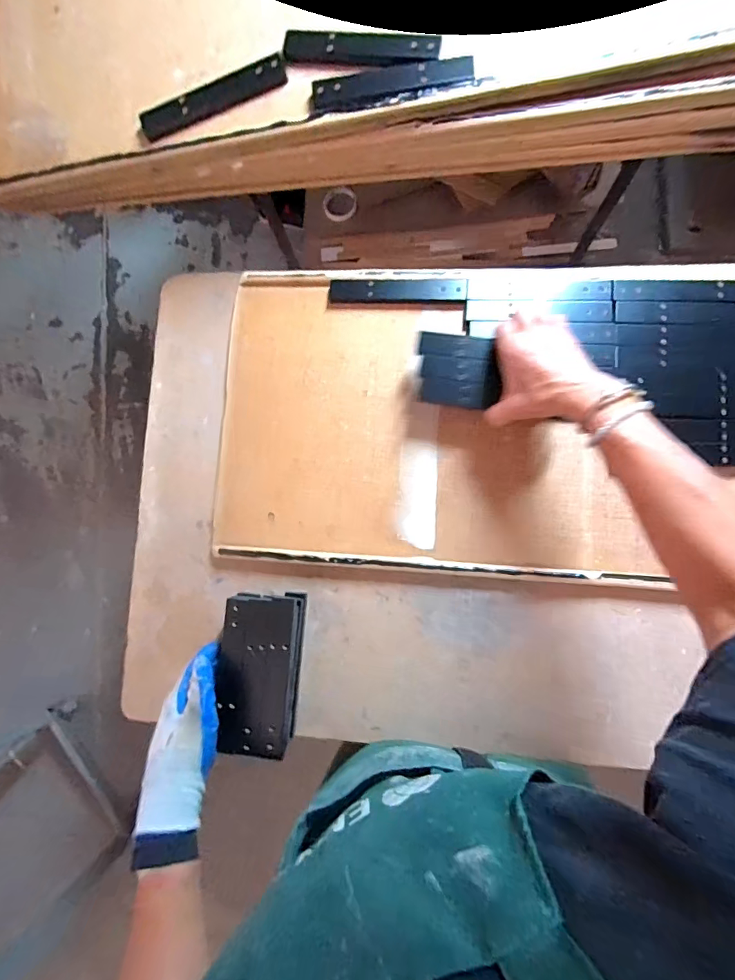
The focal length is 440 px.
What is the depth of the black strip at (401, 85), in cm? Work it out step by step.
Edge pixels: (309, 102), (473, 65)
Physical size ≈ 19.0 cm
Size in the image = √((473 - 309)² + (102 - 65)²) = 168 px
Distance from the camera = focal length × physical size / size in the image = 440 × 19.0 / 168 = 49.8 cm
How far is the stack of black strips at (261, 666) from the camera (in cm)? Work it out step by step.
Edge pixels: (267, 594), (252, 758)
Physical size ≈ 21.1 cm
Size in the image = √((267 - 252)² + (758 - 594)²) = 165 px
Distance from the camera = focal length × physical size / size in the image = 440 × 21.1 / 165 = 56.3 cm
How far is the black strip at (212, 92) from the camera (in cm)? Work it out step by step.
Edge pixels: (140, 132), (286, 66)
Physical size ≈ 18.9 cm
Size in the image = √((286 - 140)² + (132 - 66)²) = 160 px
Distance from the camera = focal length × physical size / size in the image = 440 × 18.9 / 160 = 52.0 cm
